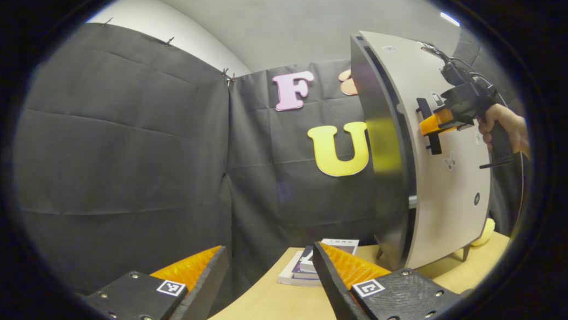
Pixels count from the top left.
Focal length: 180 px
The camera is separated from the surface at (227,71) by 50.4 inches.
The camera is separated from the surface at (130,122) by 20.1 inches.
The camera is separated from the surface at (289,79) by 45.6 inches.
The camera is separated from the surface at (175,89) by 29.9 inches.
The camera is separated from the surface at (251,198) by 41.3 inches.
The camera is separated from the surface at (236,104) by 46.2 inches.
